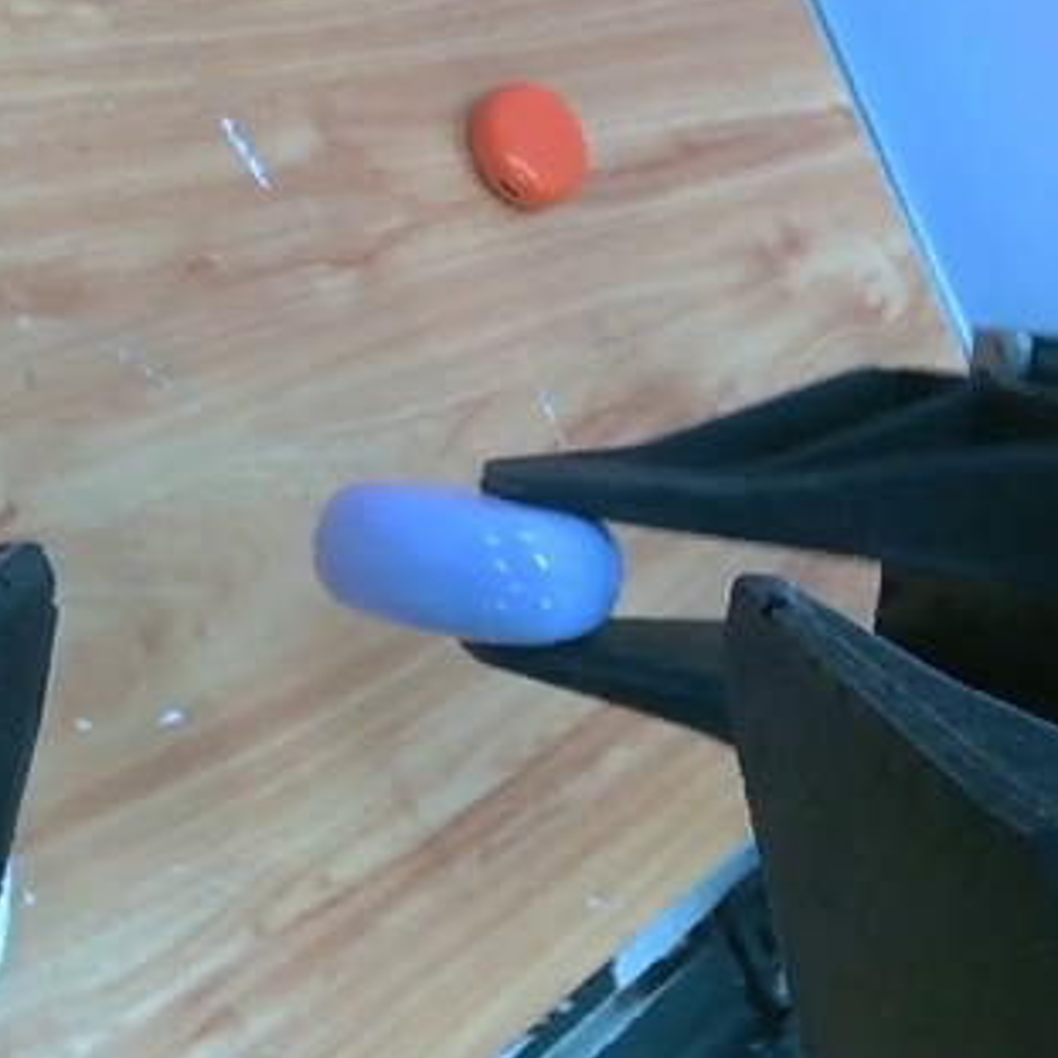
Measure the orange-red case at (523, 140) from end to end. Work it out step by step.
True size ≈ 4.8 cm
Edges: (506, 87), (547, 210)
Size in the image = √((547 − 506)² + (210 − 87)²) = 130 px
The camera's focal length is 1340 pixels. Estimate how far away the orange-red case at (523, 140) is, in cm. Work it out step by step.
Distance from the camera = focal length × true size / size in the image = 1340 × 4.8 / 130 = 49.5 cm
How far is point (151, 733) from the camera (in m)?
0.368
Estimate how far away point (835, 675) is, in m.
0.111
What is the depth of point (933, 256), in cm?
72.8
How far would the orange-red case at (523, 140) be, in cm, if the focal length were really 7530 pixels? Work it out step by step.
Distance from the camera = focal length × true size / size in the image = 7530 × 4.8 / 130 = 278.0 cm
